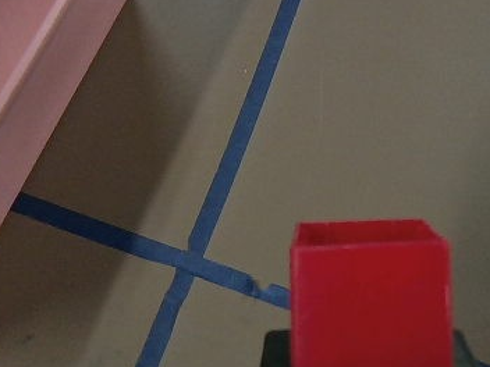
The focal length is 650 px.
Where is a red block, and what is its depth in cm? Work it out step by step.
Location: (370, 280)
Edges: (291, 332), (450, 326)
Size in the image = √((450 - 291)² + (332 - 326)²) = 159 px
True size ≈ 3.2 cm
Depth = focal length × true size / size in the image = 650 × 3.2 / 159 = 13.1 cm
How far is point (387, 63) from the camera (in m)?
0.377
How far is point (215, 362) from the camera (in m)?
0.314
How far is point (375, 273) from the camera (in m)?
0.130
